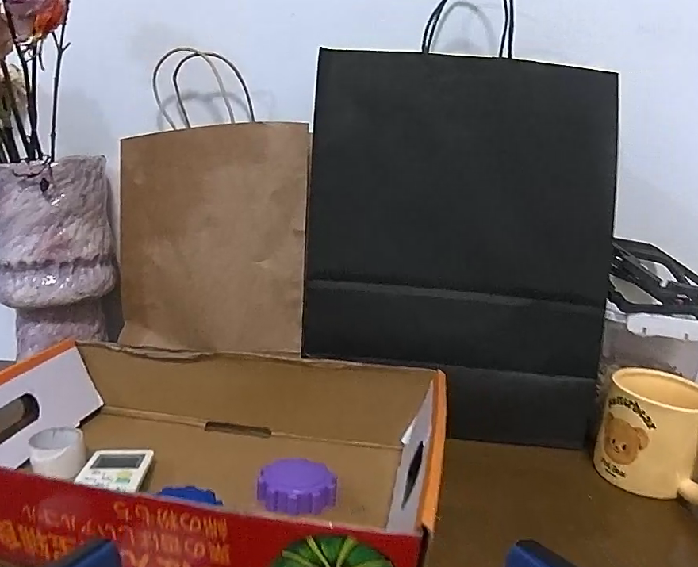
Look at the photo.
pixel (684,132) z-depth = 53 centimetres
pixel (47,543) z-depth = 26 centimetres
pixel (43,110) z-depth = 62 centimetres
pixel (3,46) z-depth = 44 centimetres
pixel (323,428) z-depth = 47 centimetres
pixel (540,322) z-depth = 47 centimetres
